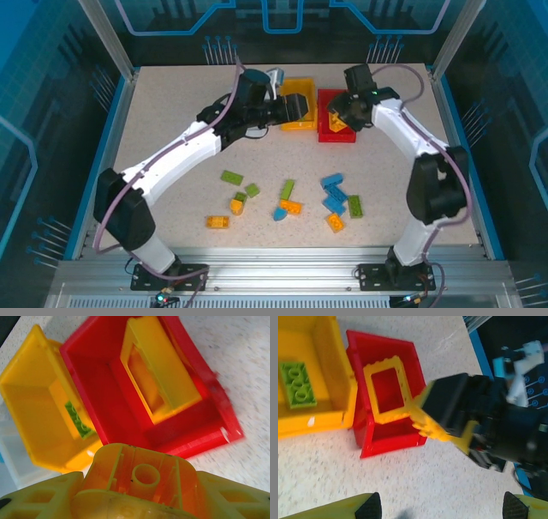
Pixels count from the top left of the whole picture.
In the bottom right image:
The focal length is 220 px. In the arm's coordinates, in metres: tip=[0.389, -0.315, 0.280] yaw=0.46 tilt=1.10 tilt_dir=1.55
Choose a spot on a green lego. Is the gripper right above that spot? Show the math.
Green lego: at (296, 385)
Spot straight below the gripper: (301, 517)
Error right in the image ≈ -0.050 m
Error up in the image ≈ 0.164 m
Image right, in the arm's axes = (cos(yaw), sin(yaw)) = (cos(0.46), sin(0.46)) = (0.896, 0.444)
Image up, in the arm's axes = (-sin(yaw), cos(yaw)) = (-0.444, 0.896)
Move = error right × image right + error up × image up = -0.050 × (0.896, 0.444) + 0.164 × (-0.444, 0.896) = (-0.118, 0.125) m
New position = tip + move = (0.389, -0.315) + (-0.118, 0.125) = (0.271, -0.190) m
Distance to move = √((-0.118)² + 0.125²) = 0.172 m
Lined up (within 0.02 m)? 0.172 ≥ 0.02, so no
